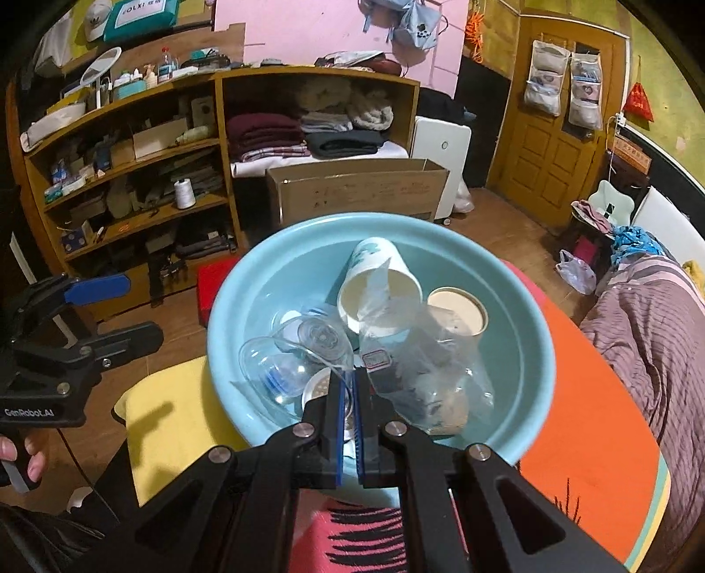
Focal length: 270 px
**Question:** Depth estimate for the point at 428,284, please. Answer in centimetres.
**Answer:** 29.5 centimetres

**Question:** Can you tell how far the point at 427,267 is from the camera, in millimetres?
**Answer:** 290 millimetres

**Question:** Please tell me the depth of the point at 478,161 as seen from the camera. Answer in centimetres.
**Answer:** 205.7 centimetres

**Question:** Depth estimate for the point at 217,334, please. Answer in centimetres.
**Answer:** 16.4 centimetres

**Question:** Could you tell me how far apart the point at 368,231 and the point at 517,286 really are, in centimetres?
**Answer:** 16.6 centimetres

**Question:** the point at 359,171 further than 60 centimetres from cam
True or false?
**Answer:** true

